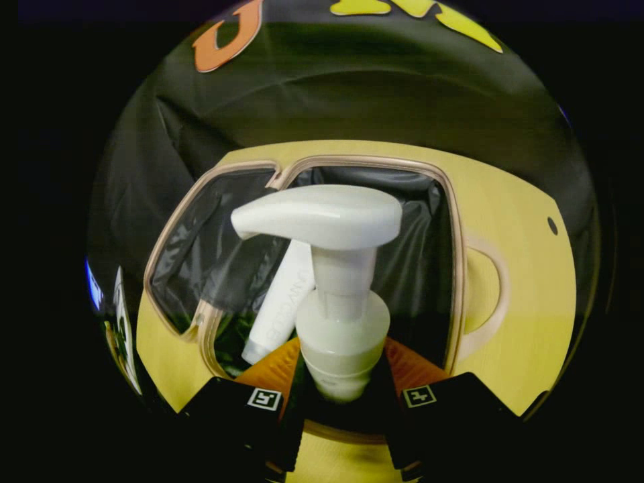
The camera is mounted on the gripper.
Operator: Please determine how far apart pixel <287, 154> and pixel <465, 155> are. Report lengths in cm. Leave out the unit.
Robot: 43.3
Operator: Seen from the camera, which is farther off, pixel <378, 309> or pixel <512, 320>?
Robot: pixel <512, 320>
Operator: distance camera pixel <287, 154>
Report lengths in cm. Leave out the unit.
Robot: 44.4
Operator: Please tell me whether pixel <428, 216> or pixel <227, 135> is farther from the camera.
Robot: pixel <227, 135>
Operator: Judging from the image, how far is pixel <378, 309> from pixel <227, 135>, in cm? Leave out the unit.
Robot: 50.0
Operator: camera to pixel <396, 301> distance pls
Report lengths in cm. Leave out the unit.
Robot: 20.7
